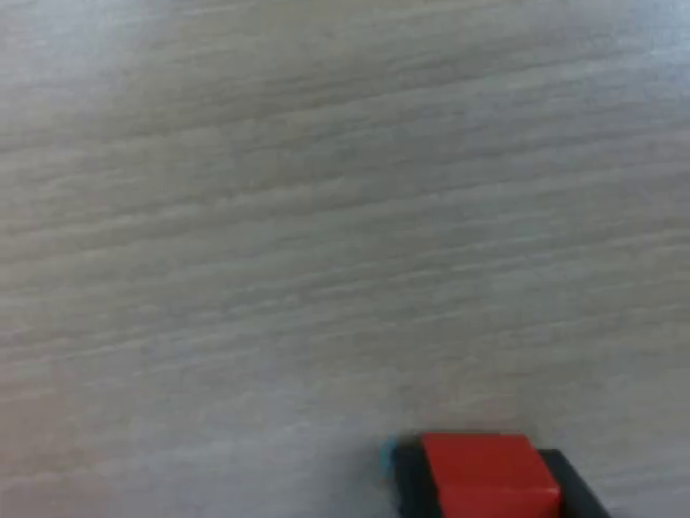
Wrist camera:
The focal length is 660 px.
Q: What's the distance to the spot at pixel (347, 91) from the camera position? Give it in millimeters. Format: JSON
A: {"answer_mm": 149}
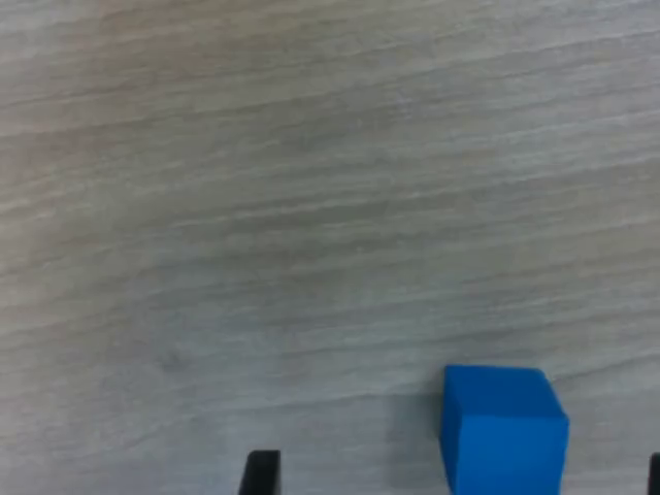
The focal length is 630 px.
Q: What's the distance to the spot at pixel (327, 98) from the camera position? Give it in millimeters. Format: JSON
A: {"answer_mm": 149}
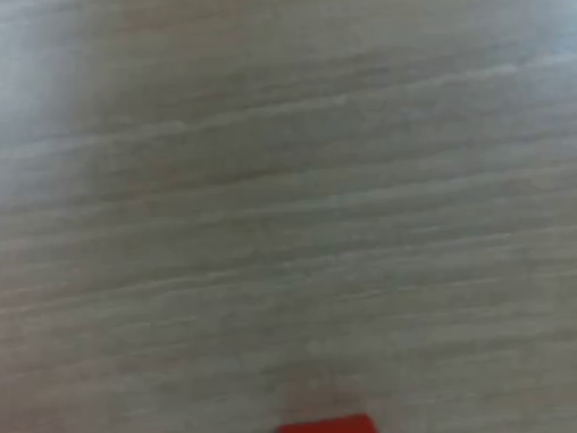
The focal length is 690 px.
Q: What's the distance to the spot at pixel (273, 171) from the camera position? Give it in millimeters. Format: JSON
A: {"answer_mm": 186}
